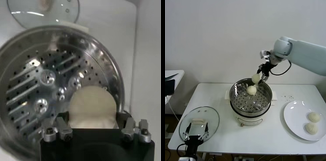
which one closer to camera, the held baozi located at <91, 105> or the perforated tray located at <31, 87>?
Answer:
the held baozi
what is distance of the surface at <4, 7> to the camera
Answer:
approx. 0.562 m
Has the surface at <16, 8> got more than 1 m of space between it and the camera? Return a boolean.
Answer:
false
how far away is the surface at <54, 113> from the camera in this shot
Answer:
approx. 0.360 m
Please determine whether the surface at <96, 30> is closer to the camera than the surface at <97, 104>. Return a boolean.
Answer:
false
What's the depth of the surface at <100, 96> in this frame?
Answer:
approx. 0.236 m
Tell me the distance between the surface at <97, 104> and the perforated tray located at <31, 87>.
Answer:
approx. 0.199 m
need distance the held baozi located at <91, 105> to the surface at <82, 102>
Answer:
approx. 0.016 m
